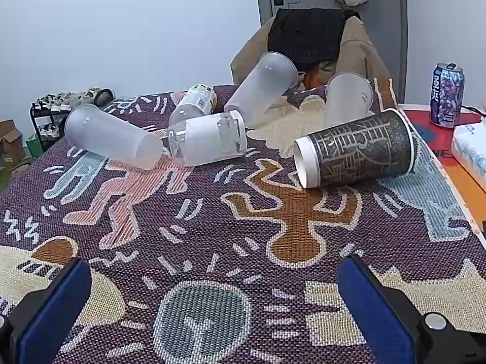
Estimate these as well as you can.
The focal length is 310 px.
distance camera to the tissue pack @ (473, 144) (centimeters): 33
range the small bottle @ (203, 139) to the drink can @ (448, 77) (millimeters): 446
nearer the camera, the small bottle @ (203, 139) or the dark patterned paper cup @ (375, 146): dark patterned paper cup
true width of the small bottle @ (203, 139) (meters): 0.07
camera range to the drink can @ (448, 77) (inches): 16
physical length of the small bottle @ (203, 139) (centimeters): 11
